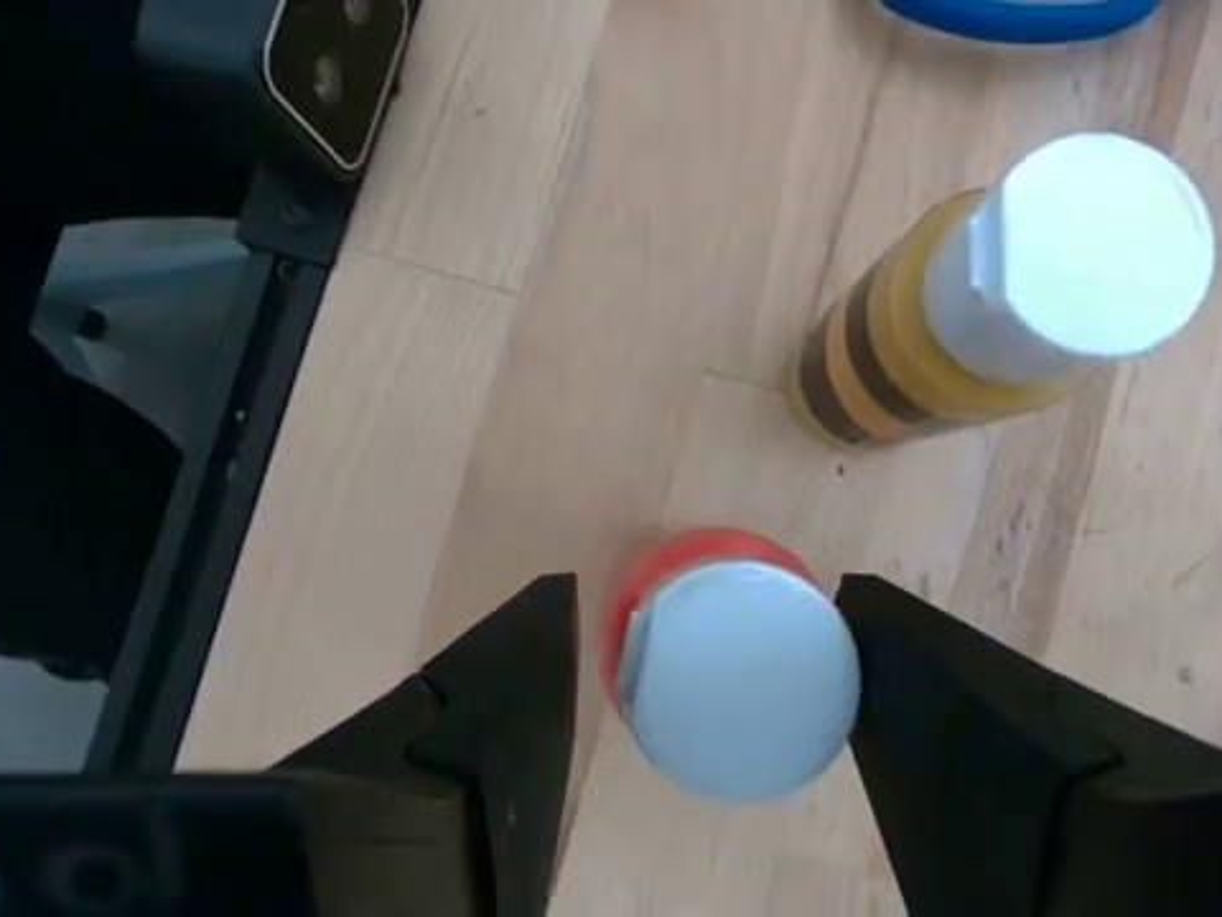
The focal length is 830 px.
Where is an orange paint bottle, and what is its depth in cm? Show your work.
Location: (734, 668)
Endpoints: (632, 732), (829, 600)
Span in the image = √((829 − 632)² + (732 − 600)²) = 237 px
Physical span ≈ 2.5 cm
Depth = focal length × physical span / span in the image = 830 × 2.5 / 237 = 8.8 cm
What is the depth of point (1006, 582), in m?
0.178
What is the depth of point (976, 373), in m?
0.100
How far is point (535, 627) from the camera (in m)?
0.087
